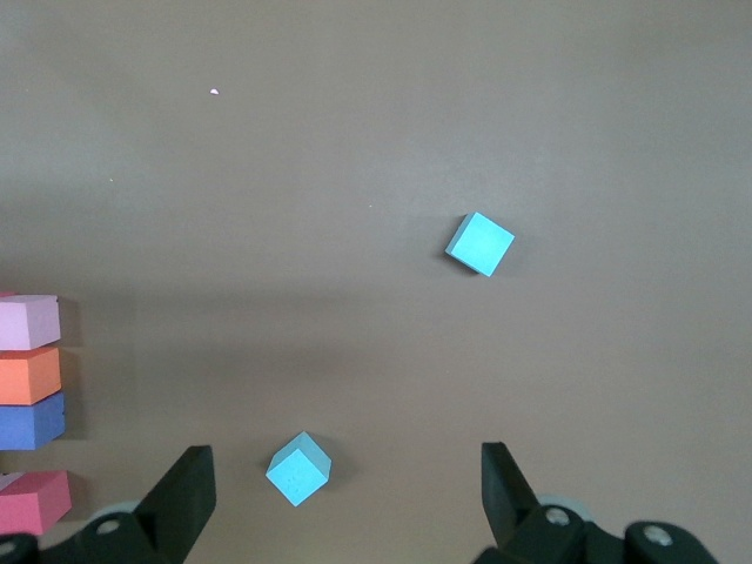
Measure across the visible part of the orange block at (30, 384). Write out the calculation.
Physical span ≈ 7.1 cm
Opposite edges: (30, 350), (30, 404)
Span in the image = 404 - 350 = 54 px
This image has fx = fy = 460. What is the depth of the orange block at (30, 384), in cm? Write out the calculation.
Depth = focal length × physical span / span in the image = 460 × 7.1 / 54 = 60.5 cm
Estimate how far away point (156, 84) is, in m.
0.602
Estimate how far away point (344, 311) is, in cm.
63.6
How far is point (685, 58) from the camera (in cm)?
59.3
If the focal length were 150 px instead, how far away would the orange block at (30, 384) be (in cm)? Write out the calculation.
Depth = focal length × physical span / span in the image = 150 × 7.1 / 54 = 19.7 cm
